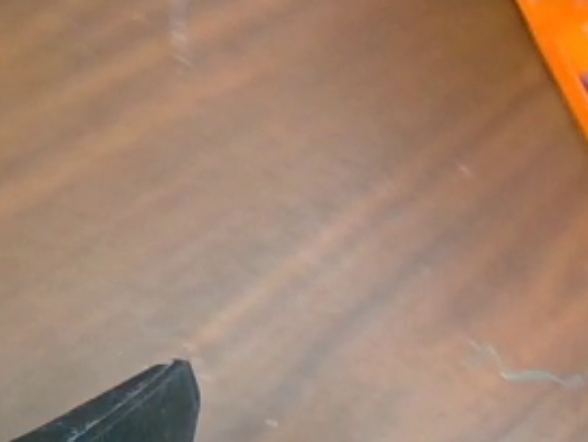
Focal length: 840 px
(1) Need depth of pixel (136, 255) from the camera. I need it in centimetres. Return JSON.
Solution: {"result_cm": 28.1}
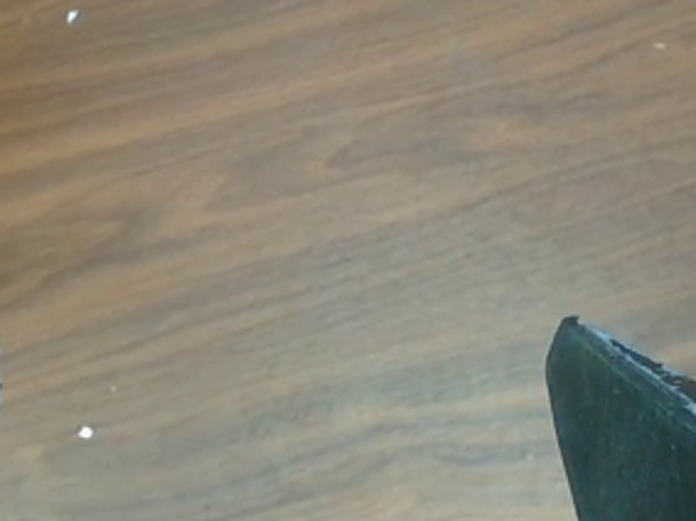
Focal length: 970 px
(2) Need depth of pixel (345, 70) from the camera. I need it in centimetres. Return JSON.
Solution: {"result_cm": 42.3}
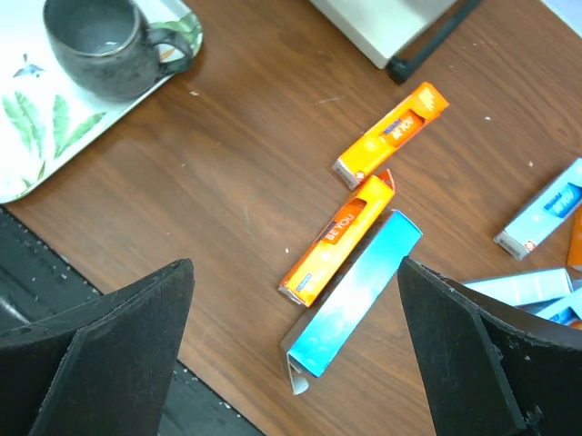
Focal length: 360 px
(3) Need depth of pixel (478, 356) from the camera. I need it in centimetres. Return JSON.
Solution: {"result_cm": 8.3}
